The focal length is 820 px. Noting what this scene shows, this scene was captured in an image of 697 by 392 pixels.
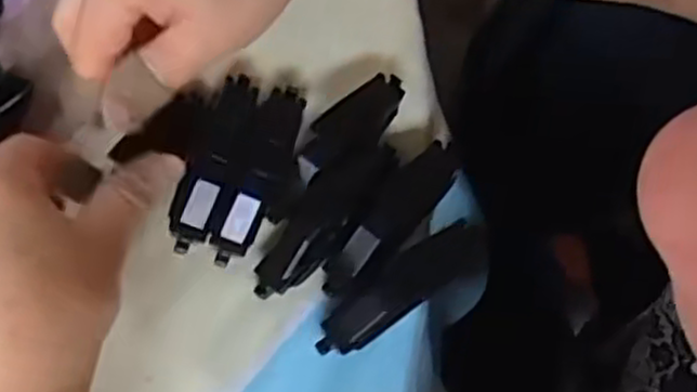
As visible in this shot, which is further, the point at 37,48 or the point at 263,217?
the point at 37,48

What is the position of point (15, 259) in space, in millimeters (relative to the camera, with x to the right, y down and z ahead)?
(-106, 20, 268)

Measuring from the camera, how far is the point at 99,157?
0.357 metres

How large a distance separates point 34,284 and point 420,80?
190mm

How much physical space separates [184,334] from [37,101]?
132 millimetres

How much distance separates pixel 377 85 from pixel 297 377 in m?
0.131

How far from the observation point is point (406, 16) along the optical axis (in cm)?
38.2

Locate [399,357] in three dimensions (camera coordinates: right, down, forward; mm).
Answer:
(21, 66, 333)

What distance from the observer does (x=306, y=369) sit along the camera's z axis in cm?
31.9

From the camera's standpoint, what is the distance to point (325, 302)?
33.3cm

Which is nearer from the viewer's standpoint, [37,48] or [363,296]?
[363,296]

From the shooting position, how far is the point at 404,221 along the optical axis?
0.332 metres

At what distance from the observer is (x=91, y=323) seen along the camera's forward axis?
272 millimetres

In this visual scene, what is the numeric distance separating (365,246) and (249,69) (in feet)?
0.327

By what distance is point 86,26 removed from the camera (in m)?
0.330

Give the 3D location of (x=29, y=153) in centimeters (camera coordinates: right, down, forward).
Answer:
(-11.7, -1.6, 30.9)

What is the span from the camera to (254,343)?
1.087ft

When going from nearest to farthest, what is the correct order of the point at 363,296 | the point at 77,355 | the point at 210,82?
the point at 77,355
the point at 363,296
the point at 210,82

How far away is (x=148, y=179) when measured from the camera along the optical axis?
0.326m

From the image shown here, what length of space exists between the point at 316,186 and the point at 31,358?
130 mm

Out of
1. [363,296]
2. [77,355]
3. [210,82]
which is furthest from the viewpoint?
[210,82]

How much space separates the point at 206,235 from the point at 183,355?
5.0 cm

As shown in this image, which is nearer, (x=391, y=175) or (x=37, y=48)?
(x=391, y=175)
